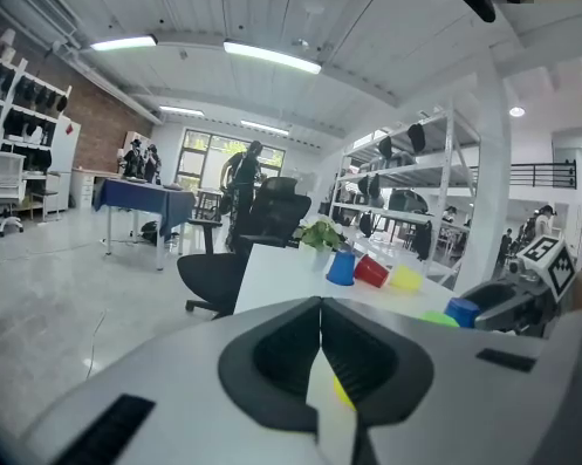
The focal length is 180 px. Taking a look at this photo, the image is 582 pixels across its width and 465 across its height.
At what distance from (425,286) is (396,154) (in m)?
1.67

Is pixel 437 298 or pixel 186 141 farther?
pixel 186 141

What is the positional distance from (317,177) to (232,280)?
4.79 m

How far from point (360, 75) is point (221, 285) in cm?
300.0

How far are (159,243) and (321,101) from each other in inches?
134.86

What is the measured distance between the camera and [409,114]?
2.04 m

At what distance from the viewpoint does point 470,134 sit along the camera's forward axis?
3.053 feet

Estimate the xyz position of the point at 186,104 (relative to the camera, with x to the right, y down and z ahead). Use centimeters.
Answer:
(-285.4, -321.6, 370.0)

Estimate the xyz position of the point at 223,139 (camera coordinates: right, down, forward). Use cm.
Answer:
(-201.2, -258.8, 459.6)

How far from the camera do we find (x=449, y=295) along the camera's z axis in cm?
39.1

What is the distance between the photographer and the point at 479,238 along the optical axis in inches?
37.16

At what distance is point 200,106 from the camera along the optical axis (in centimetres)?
370.0

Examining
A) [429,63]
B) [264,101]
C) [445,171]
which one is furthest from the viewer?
[264,101]

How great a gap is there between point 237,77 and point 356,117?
249.3 centimetres

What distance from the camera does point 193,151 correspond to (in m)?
4.60

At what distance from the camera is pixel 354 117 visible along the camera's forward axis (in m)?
3.10

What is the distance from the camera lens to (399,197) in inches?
60.69

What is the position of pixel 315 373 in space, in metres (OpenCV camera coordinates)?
(0.022, 0.157, 0.172)

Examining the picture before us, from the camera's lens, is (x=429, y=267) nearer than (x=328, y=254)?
No

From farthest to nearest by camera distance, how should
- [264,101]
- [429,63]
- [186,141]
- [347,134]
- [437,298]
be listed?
[186,141], [347,134], [264,101], [429,63], [437,298]

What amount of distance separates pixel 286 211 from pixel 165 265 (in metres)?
1.55

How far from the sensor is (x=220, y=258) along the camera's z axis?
1.25 meters

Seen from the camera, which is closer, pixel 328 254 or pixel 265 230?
pixel 328 254
